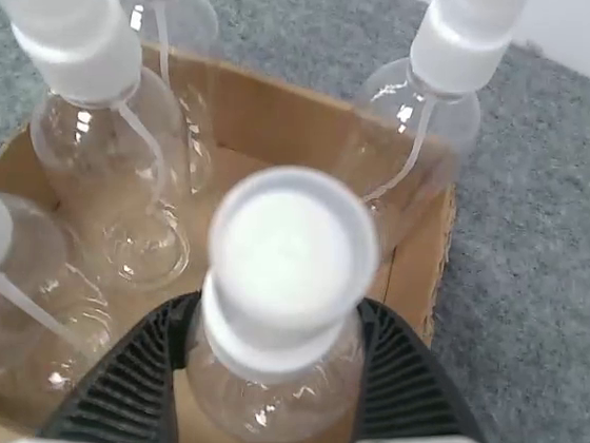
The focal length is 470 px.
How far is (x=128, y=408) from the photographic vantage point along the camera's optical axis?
86mm

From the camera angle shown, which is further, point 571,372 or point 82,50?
point 571,372

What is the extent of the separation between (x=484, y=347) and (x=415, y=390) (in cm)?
14.1

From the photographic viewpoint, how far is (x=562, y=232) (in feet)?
0.831

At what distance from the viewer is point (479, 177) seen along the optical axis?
26.0 cm

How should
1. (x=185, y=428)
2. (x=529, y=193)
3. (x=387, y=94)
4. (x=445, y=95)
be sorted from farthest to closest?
1. (x=529, y=193)
2. (x=185, y=428)
3. (x=387, y=94)
4. (x=445, y=95)

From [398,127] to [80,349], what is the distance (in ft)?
0.473

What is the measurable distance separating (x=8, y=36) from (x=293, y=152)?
0.168 metres

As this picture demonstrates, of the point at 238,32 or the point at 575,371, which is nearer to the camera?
the point at 575,371

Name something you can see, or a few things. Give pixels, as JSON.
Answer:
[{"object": "held bottle", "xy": [284, 381]}]

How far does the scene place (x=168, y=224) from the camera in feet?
0.700

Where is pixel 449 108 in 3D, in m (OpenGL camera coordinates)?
(0.045, 0.033, -0.138)

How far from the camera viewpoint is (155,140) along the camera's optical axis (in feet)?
0.443

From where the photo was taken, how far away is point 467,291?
0.227 meters

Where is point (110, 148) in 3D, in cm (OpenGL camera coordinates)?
(-5.0, 2.0, -12.7)

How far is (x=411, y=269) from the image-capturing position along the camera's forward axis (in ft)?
0.629

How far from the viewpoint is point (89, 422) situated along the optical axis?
0.268 ft

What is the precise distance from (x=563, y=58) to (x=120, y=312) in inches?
12.29
